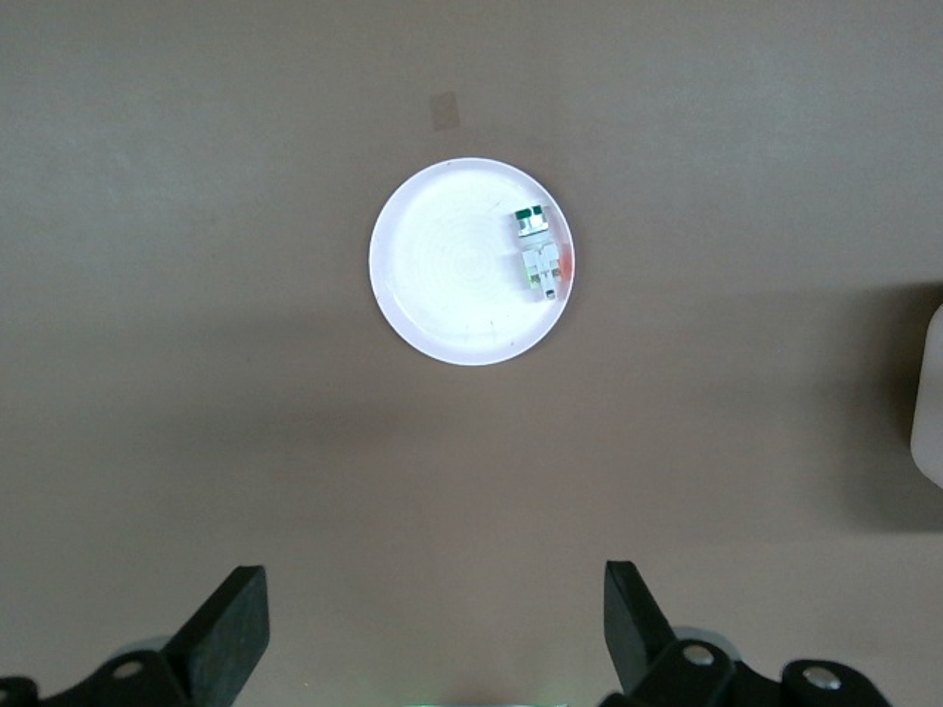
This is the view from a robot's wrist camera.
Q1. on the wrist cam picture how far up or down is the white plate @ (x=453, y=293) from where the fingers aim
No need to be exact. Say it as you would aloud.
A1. up: ninety-one millimetres

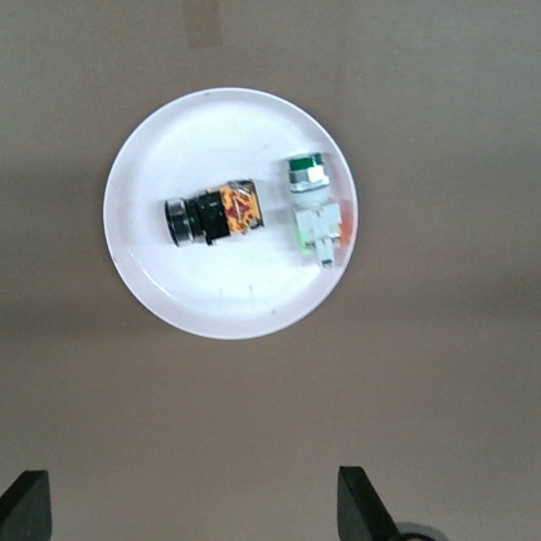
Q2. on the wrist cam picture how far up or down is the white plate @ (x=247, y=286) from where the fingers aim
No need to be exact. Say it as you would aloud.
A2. up: forty-nine millimetres

